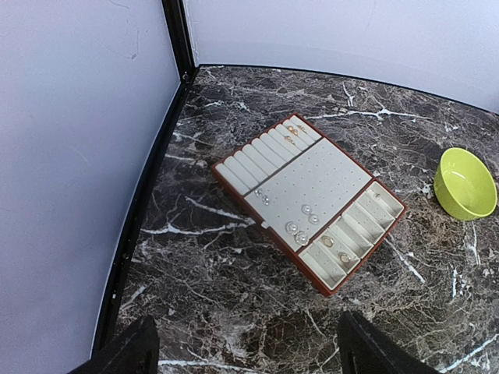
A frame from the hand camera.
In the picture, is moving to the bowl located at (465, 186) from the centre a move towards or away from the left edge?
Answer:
away from
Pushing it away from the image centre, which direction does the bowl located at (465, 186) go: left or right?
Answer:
right
